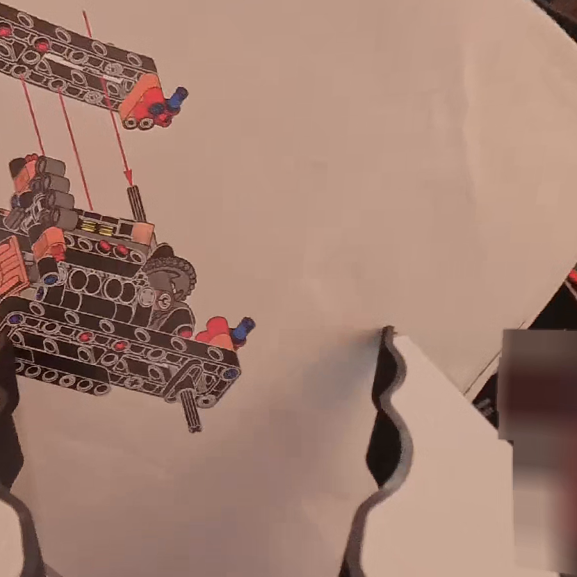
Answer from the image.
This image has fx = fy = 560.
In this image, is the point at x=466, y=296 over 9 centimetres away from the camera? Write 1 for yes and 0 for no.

1

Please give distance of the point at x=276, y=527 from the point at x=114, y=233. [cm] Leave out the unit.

8.5

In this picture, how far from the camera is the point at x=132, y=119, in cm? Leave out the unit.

14.4

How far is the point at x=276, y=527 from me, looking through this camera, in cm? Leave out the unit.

13.5

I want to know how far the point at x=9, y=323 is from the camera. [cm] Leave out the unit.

13.2

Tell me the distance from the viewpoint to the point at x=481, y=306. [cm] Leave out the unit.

14.8

